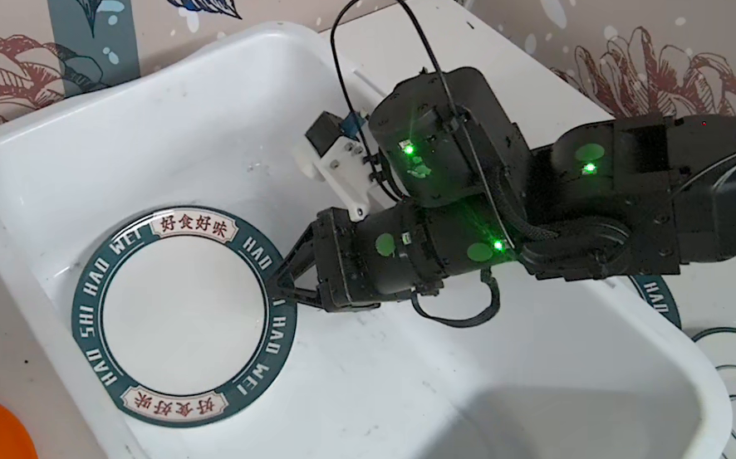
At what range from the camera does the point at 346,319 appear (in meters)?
0.51

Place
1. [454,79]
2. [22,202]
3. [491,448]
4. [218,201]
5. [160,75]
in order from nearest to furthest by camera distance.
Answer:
[454,79], [22,202], [160,75], [491,448], [218,201]

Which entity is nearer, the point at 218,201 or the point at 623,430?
the point at 623,430

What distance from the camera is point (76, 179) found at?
40.7cm

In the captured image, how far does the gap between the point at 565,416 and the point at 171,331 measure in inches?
12.17

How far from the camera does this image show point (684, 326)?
622mm

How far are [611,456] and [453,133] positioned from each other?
242mm

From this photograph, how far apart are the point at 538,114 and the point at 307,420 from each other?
0.50m

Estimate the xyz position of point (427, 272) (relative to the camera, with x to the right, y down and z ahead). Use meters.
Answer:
(0.036, 0.026, 0.399)

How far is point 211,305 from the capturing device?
461 mm

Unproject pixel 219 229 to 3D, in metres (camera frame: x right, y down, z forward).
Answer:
(-0.137, -0.001, 0.495)

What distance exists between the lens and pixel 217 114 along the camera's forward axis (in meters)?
0.49

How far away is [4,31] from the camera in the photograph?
44.5 cm

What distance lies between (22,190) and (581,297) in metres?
0.40

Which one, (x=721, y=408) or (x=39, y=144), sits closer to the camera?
(x=39, y=144)

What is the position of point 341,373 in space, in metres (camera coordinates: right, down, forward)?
(-0.026, 0.109, 0.477)

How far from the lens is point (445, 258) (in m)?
0.39

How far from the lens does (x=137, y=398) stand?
1.307ft

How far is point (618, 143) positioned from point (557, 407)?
0.718 ft

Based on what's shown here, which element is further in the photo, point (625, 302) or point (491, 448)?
point (491, 448)

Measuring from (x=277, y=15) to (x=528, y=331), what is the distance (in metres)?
0.46

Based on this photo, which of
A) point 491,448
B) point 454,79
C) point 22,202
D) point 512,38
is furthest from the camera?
point 512,38

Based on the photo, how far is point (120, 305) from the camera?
43.2cm
